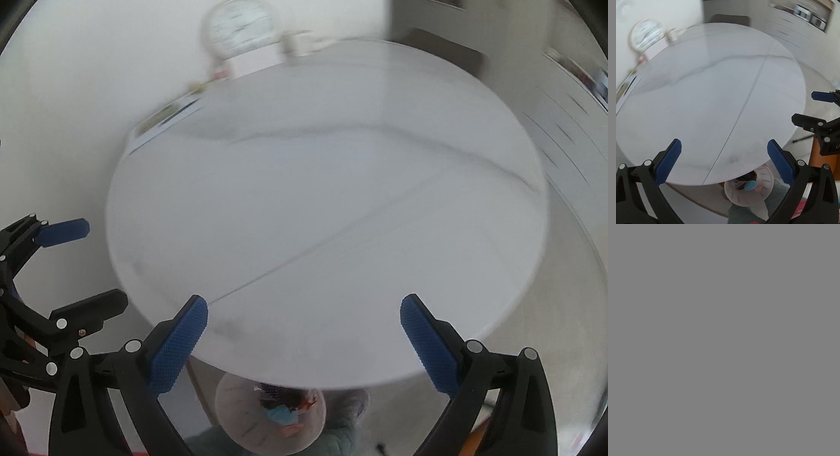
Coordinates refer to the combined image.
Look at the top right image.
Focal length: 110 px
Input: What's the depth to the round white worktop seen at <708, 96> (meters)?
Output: Around 0.357 meters.
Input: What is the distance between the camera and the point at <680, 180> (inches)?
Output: Maybe 9.1 inches.
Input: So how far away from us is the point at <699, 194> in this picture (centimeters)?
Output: Its depth is about 78.4 centimeters.
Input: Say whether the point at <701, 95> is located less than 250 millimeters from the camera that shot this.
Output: No
